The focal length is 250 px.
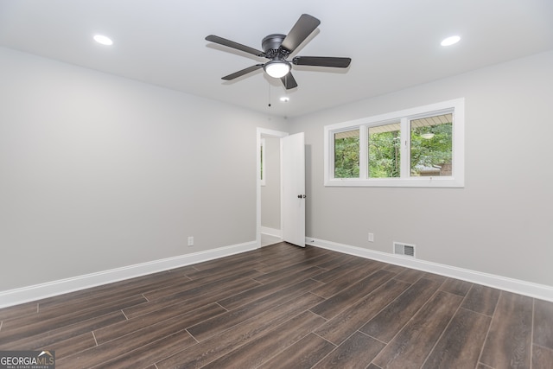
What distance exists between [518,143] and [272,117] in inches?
146

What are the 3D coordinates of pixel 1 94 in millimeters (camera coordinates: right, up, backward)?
(-2791, 911, -2490)

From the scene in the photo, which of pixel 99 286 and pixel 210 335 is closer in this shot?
pixel 210 335

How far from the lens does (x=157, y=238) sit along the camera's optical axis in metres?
3.49

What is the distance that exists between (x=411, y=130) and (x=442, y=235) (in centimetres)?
156

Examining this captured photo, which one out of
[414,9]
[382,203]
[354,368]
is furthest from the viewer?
[382,203]

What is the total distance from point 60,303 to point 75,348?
99 cm

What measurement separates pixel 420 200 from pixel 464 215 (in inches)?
21.0

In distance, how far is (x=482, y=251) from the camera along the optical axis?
3010mm

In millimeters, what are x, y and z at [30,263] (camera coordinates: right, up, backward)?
(-2622, -839, -2619)

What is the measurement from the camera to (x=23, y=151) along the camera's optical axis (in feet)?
8.56

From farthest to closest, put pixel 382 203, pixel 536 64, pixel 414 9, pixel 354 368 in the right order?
pixel 382 203
pixel 536 64
pixel 414 9
pixel 354 368

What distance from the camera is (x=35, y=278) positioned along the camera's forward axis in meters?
2.64

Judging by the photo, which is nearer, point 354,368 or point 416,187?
point 354,368

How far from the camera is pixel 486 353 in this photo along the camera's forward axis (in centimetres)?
182

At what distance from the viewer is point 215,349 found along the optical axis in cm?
185

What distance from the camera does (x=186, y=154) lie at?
3781 millimetres

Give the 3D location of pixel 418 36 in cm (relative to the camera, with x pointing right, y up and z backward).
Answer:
(135, 140, -233)

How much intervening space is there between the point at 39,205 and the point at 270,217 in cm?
411

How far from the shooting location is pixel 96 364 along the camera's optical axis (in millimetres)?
1693

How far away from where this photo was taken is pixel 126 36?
91.7 inches

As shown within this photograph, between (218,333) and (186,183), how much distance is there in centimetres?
232

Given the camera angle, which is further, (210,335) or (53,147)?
(53,147)
